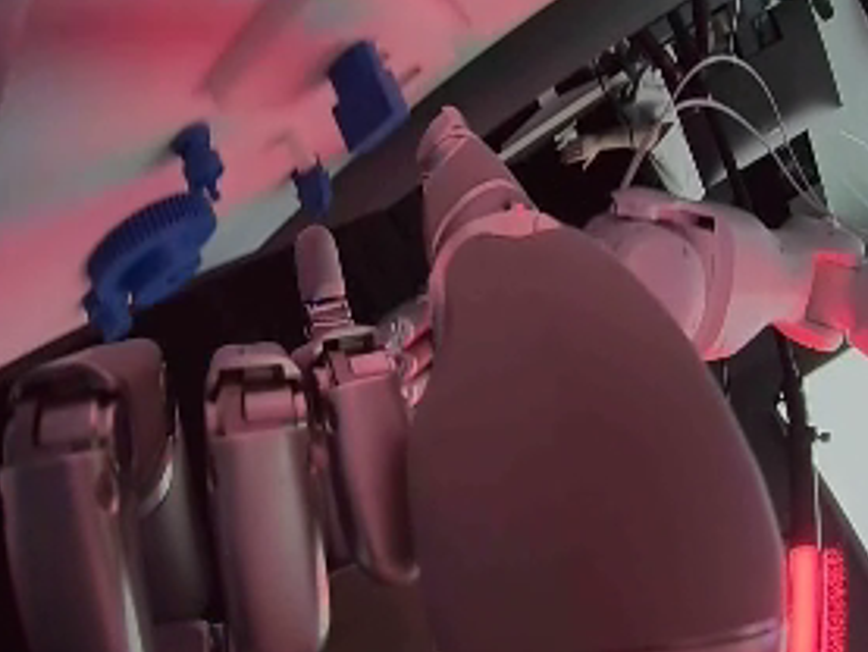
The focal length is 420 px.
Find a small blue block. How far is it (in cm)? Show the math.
Position in the image: (368, 101)
Opposite edges: (338, 108), (394, 80)
Size in pixels = sqrt((394 - 338)**2 + (108 - 80)**2) = 63 px
Actual size ~ 2.0 cm
Depth = focal length * actual size / size in pixels = 420 * 2.0 / 63 = 13.3 cm
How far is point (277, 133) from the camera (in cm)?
16.9
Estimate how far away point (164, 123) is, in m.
0.107
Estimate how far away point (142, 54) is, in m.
0.078
